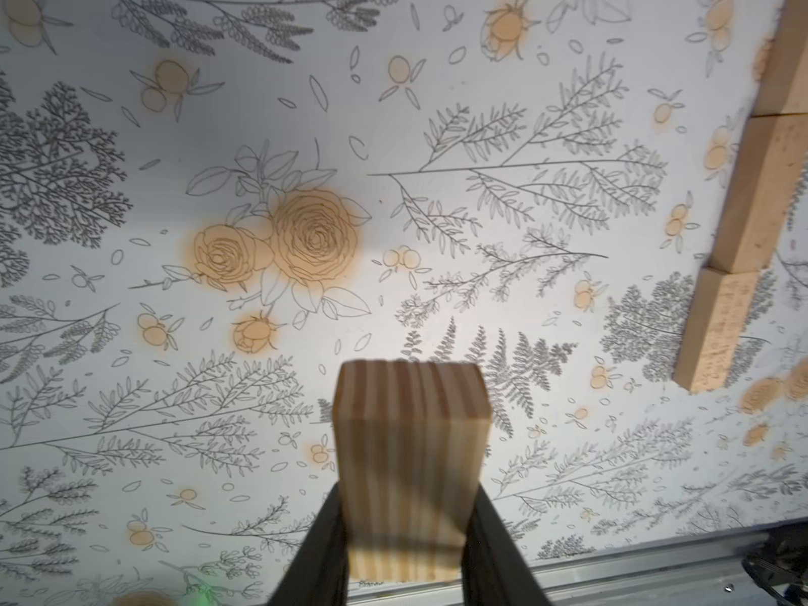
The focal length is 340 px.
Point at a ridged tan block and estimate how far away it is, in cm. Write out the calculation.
Location: (417, 451)
Opposite edges: (339, 469), (478, 473)
Apparent size = sqrt((478 - 339)^2 + (473 - 469)^2) = 139 px
Actual size ≈ 2.7 cm
Distance from the camera = focal length * actual size / apparent size = 340 * 2.7 / 139 = 6.6 cm
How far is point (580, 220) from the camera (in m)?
0.180
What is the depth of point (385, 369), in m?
0.068
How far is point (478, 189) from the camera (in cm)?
16.6
